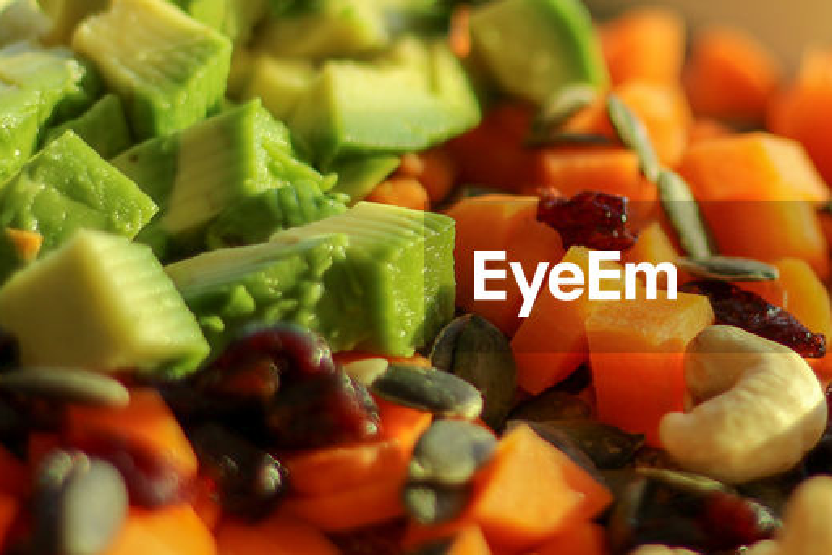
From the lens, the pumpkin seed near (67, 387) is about 26 cm away.
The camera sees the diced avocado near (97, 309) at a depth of 27 cm.
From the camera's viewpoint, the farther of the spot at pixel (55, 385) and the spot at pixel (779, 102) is the spot at pixel (779, 102).
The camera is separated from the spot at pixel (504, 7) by 34 cm.
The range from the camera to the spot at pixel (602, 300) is 30 cm.
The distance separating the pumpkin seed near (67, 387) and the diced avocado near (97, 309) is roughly 1 cm.
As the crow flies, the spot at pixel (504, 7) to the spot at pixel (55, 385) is 9 cm.
